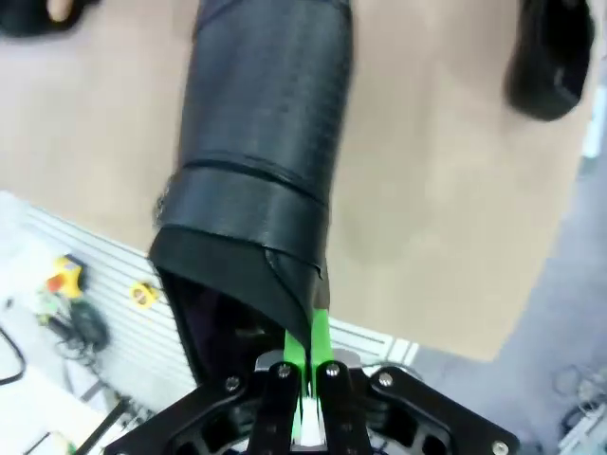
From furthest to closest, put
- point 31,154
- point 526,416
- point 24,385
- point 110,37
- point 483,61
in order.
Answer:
point 526,416 > point 24,385 > point 31,154 > point 110,37 > point 483,61

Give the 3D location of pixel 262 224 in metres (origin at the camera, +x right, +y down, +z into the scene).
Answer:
(-0.013, -0.003, 0.105)

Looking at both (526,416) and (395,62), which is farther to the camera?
(526,416)

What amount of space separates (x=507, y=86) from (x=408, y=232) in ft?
0.652

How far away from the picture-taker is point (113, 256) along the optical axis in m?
0.688

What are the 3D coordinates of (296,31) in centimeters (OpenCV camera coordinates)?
(-0.3, -7.2, 10.9)

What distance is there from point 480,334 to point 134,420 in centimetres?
94.2

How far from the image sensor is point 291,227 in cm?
10.9

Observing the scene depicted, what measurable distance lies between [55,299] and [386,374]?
0.934 metres

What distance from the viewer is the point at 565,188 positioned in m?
0.310

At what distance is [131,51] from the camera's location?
0.384 m

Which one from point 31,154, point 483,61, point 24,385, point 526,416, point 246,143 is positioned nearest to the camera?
point 246,143

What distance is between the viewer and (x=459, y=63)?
30.2cm

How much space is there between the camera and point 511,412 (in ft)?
4.626

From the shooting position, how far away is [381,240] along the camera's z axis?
1.266 ft

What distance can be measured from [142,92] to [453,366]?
5.164 feet

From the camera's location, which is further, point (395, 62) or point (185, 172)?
point (395, 62)

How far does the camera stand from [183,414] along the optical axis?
0.273ft

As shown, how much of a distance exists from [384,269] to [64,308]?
823mm

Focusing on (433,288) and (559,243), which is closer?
(433,288)

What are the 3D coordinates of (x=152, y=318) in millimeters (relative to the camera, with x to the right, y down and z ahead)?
(-342, 191, 713)

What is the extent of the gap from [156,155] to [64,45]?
28.3 centimetres

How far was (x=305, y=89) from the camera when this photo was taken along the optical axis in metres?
0.112
